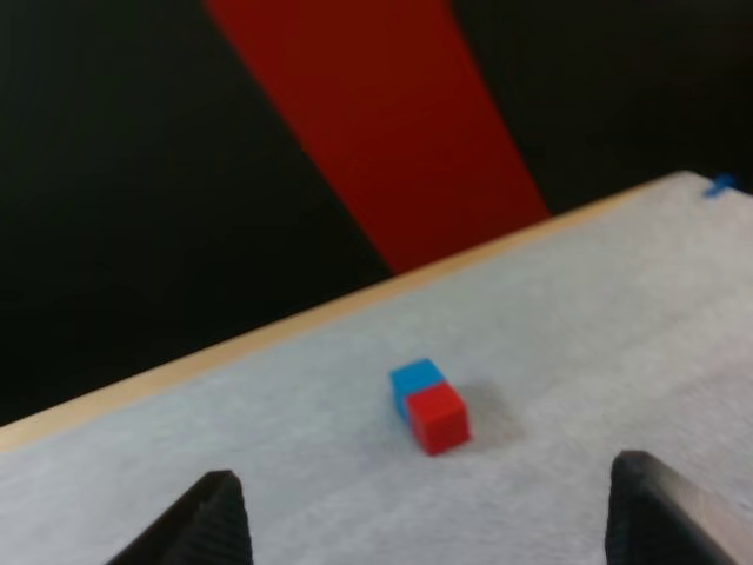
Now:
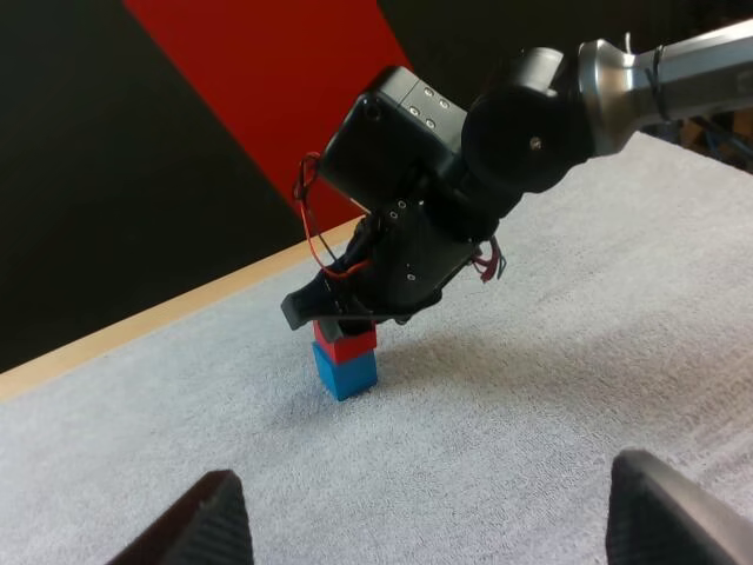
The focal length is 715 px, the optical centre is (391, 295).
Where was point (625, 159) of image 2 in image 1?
[717, 215]
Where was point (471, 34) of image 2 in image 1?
[566, 94]
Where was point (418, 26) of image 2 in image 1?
[514, 85]
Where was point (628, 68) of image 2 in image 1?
moved
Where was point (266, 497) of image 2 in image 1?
[336, 512]
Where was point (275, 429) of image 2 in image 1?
[350, 449]
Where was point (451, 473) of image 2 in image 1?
[518, 506]
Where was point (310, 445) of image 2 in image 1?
[381, 467]
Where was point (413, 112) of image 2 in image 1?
moved
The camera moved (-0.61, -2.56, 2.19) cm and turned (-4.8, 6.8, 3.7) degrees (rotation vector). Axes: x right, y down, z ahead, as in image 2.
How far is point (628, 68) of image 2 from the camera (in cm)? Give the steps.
Same point in image 1: it moved, so can't triangulate
Estimated depth ≈ 35.3 cm
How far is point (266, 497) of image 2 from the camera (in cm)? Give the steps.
Same point in image 1: (336, 512)
Lens distortion: small
Without the rotation = (336, 512) rotated by (4.8, -6.8, -3.7) degrees = (264, 457)
Shift in y = 457 − 497 = -40 px
Pixels from centre = 457 − 295 = 162 px
Depth = (focal length × move down − pixels from centre × move ahead) / shift = (715 × (-2.56) − 162 × 2.19) / (-40) = (-1830.4 − 354.78) / (-40) = -2185.18 / (-40) = 54.6 cm
